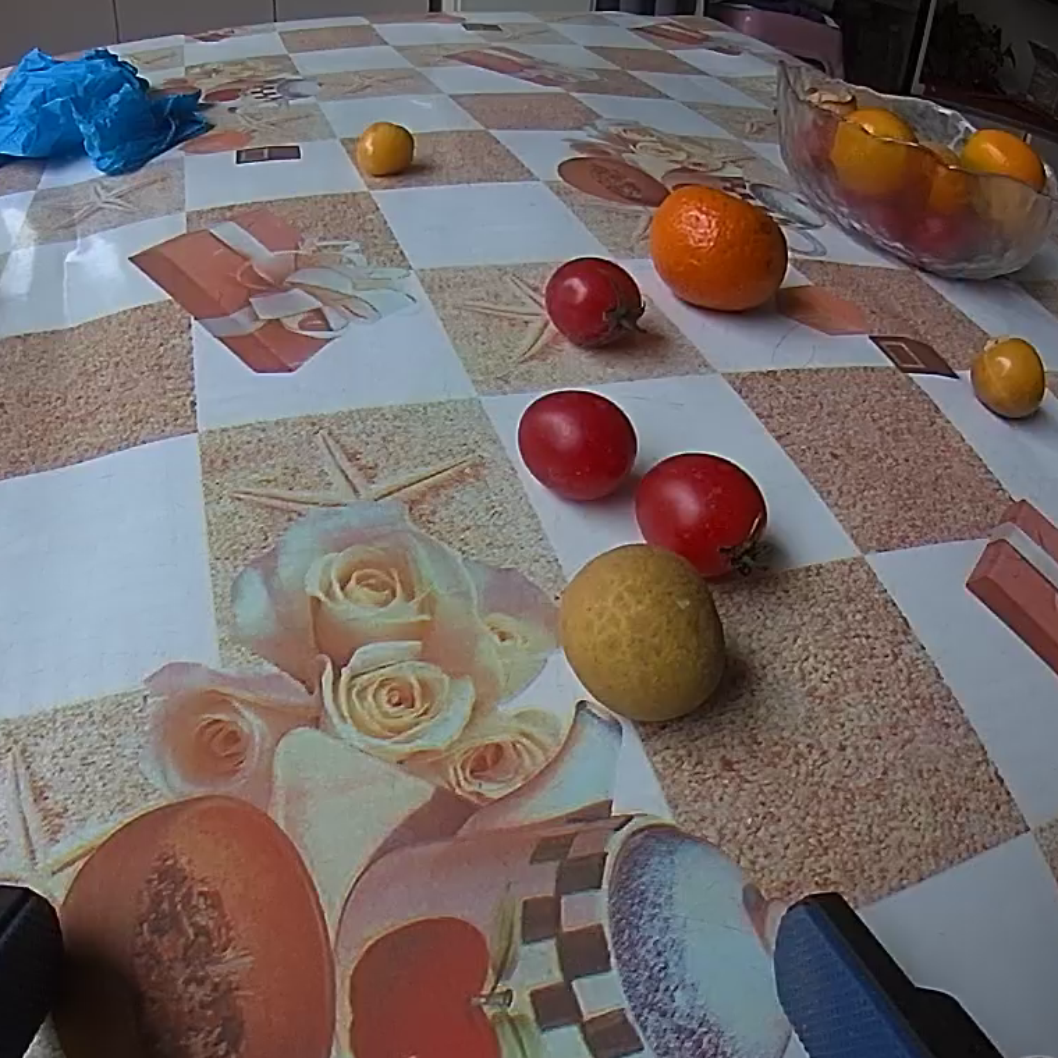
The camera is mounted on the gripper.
Prompt: Moving straight at a fixed speed, which of the orange located at (721, 255) or the yellow-green round fruit located at (643, 638) would take the camera fewer seconds to touch?
Response: The yellow-green round fruit.

Prompt: If this photo were placed immediately to the right of another photo, would the orange located at (721, 255) be closer to the join than to this photo's outer edge?
Response: No.

